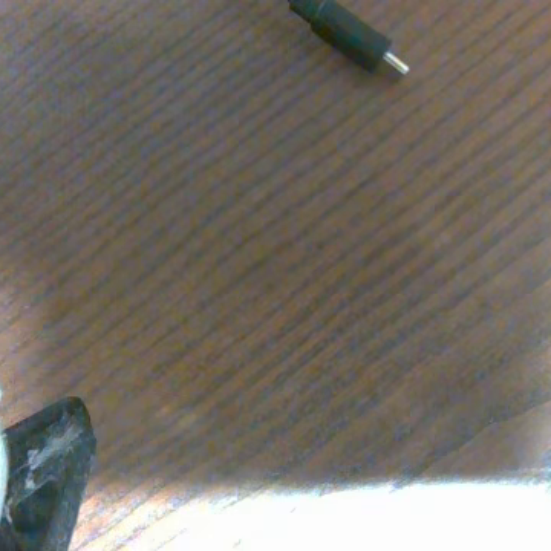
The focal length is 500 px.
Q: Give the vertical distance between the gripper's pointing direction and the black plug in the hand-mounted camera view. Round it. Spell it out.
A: up by eight centimetres
